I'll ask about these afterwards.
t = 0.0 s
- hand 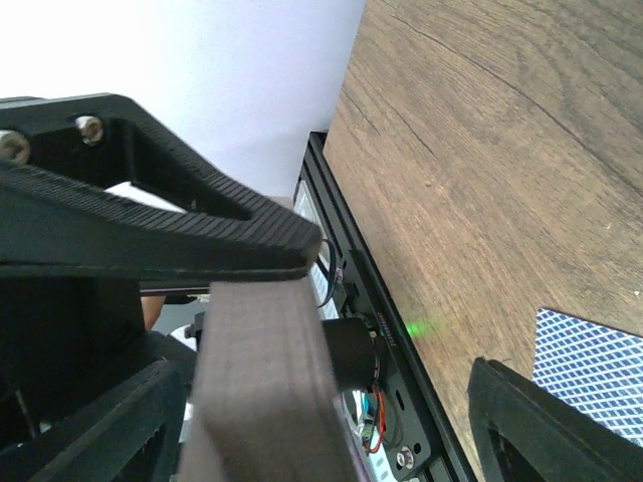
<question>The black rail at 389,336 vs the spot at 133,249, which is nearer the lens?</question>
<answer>The spot at 133,249.</answer>
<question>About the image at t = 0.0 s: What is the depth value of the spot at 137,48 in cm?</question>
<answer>Roughly 41.0cm.</answer>
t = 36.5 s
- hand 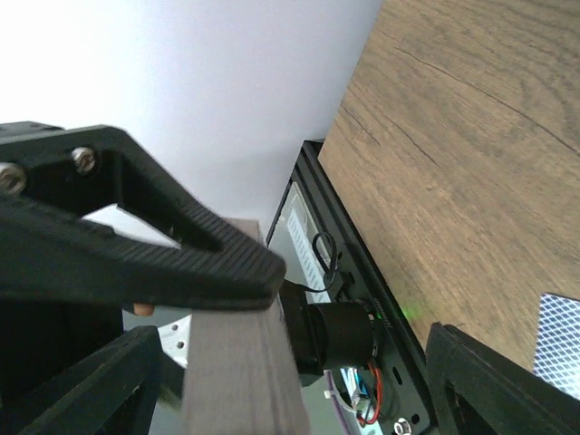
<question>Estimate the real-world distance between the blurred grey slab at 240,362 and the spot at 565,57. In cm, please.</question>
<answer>Roughly 25.7cm.</answer>
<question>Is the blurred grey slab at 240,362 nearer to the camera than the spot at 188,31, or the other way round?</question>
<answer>The blurred grey slab at 240,362.</answer>
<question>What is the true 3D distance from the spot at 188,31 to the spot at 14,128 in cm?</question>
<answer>Roughly 36.0cm.</answer>
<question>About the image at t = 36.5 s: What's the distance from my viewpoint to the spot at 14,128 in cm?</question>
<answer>Roughly 10.6cm.</answer>
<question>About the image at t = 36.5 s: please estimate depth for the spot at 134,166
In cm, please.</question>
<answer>Roughly 10.1cm.</answer>
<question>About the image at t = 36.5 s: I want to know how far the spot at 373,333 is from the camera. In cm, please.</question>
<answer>Roughly 33.1cm.</answer>
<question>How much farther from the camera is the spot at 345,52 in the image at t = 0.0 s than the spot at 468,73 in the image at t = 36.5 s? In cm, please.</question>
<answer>19.5cm.</answer>
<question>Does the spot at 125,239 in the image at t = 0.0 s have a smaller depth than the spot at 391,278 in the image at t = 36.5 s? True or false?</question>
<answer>True.</answer>
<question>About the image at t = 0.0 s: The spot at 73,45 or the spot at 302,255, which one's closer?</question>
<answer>The spot at 302,255.</answer>
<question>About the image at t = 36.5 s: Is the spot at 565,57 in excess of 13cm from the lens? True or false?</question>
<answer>True.</answer>
